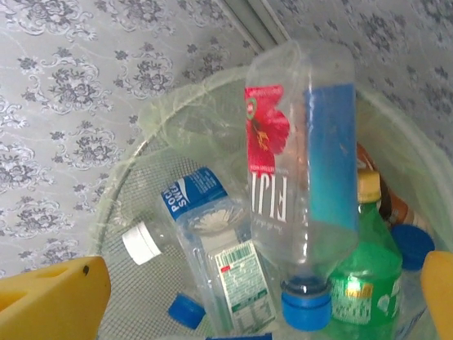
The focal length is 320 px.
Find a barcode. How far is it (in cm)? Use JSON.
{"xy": [243, 251], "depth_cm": 20.4}
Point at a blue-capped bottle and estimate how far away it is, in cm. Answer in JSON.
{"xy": [299, 91], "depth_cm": 15.5}
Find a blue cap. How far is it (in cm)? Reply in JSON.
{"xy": [185, 311], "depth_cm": 27.3}
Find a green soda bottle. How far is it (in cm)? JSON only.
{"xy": [365, 279], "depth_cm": 19.1}
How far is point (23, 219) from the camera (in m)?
0.387
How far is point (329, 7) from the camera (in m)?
0.288
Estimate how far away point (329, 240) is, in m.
0.168
